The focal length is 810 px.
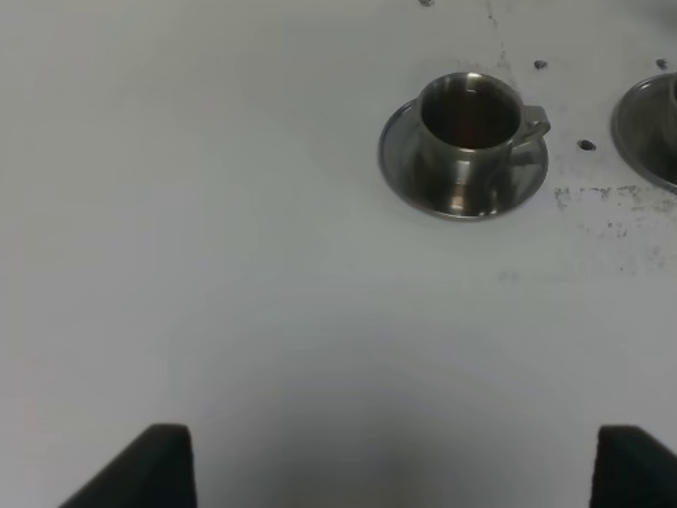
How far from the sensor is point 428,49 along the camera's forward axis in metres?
0.498

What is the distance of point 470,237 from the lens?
0.419 m

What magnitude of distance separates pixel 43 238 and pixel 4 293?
0.034 meters

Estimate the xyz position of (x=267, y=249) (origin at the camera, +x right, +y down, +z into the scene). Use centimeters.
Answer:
(-3.6, -0.2, 41.5)

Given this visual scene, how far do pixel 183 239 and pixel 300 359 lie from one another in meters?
0.091

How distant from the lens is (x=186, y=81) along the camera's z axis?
0.483 m

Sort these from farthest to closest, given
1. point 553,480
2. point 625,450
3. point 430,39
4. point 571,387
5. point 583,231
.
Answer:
point 430,39, point 583,231, point 571,387, point 553,480, point 625,450

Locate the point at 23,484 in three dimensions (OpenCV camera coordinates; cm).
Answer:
(-13.0, 9.6, 34.8)

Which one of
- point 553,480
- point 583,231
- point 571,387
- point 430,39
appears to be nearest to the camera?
point 553,480

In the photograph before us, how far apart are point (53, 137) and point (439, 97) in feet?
0.695

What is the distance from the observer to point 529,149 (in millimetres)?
439

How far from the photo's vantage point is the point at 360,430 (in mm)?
360

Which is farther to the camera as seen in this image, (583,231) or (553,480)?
(583,231)

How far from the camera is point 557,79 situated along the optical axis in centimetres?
48.4

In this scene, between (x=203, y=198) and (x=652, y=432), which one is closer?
(x=652, y=432)

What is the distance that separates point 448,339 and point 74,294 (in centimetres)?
18.1

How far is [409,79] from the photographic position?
1.586 ft

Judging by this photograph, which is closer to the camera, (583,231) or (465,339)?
(465,339)

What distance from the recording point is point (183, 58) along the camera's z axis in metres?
0.493

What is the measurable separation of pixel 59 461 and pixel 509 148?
0.252 meters

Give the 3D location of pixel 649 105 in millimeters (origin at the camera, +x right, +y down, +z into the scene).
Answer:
(175, -84, 454)

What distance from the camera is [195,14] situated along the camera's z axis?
51.6 cm

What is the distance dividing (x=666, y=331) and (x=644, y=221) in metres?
0.066
